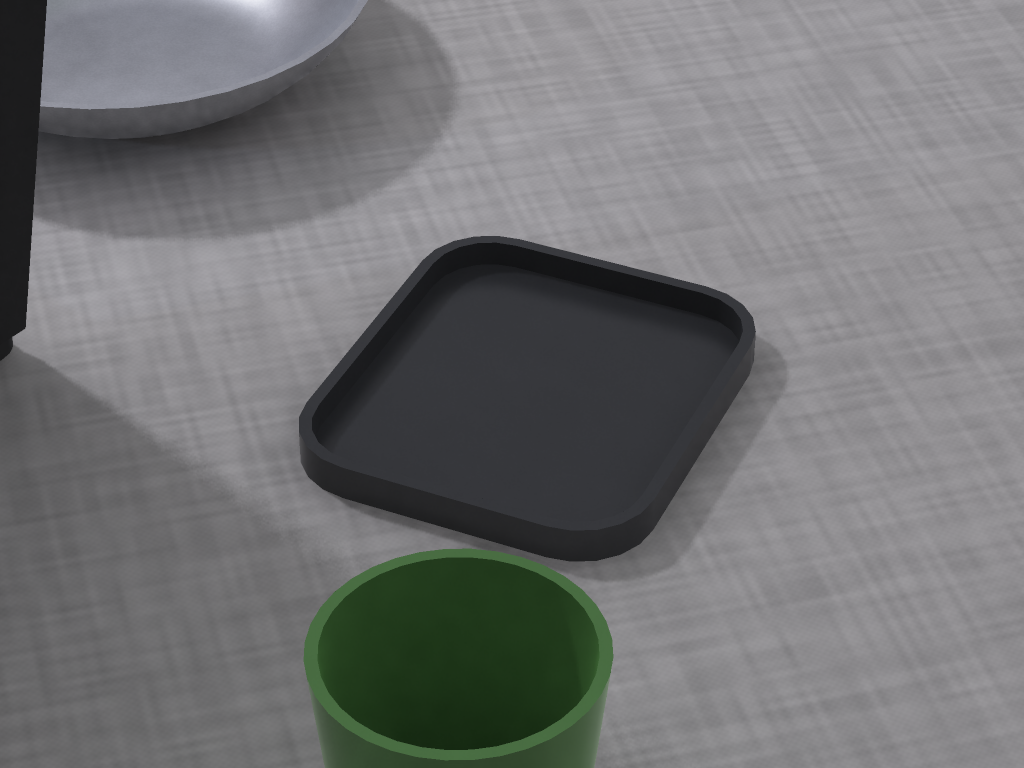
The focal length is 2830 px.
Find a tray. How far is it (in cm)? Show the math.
Pixel: (529, 397)
Edge pixels: (355, 342), (705, 445)
Apparent size = √((705 - 355)² + (445 - 342)²) = 365 px
Actual size ≈ 11.1 cm
Depth = focal length × actual size / apparent size = 2830 × 11.1 / 365 = 86.1 cm
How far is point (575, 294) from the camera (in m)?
0.88
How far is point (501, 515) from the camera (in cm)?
78.3
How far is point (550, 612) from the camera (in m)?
0.63
